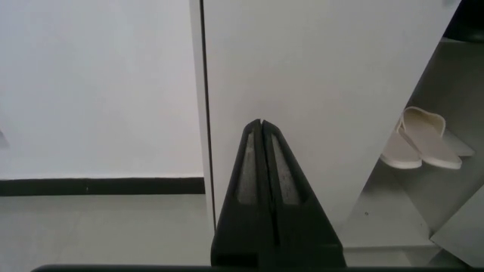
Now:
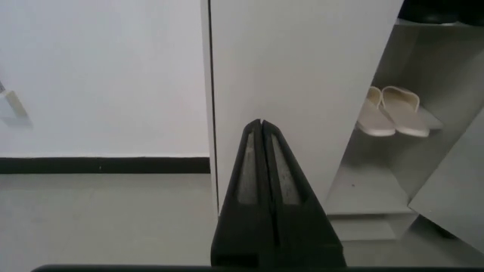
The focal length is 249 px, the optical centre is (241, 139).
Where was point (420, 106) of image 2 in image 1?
[446, 130]
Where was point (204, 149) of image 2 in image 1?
[198, 169]
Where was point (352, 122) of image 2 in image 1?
[373, 158]
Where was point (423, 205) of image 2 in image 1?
[449, 238]
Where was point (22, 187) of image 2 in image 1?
[0, 210]
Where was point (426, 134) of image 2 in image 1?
[458, 167]
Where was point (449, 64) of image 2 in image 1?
out of view
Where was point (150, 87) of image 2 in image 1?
[138, 104]
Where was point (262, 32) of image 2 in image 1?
[267, 57]
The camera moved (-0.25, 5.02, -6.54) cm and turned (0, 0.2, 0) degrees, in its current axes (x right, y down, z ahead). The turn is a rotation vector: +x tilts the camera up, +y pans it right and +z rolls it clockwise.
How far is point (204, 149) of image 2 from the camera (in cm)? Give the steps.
Match in image 1: (198, 169)
Lens distortion: small
Without the rotation = (198, 169) rotated by (0, -0.2, 0) degrees = (197, 169)
Parallax in y = 169 - 149 = 20 px
Pixels from centre = 169 - 139 = 30 px
Depth = (focal length * move down - pixels from centre * move ahead) / parallax = (249 * 5.02 - 30 * (-6.54)) / 20 = (1249.98 - (-196.2)) / 20 = 1446.18 / 20 = 72.3 cm
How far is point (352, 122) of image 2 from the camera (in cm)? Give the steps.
Match in image 1: (373, 158)
Lens distortion: small
Without the rotation = (373, 158) rotated by (0, -0.2, 0) degrees = (372, 158)
Parallax in y = 158 - 122 = 36 px
Pixels from centre = 158 - 139 = 19 px
Depth = (focal length * move down - pixels from centre * move ahead) / parallax = (249 * 5.02 - 19 * (-6.54)) / 36 = (1249.98 - (-124.26)) / 36 = 1374.24 / 36 = 38.2 cm
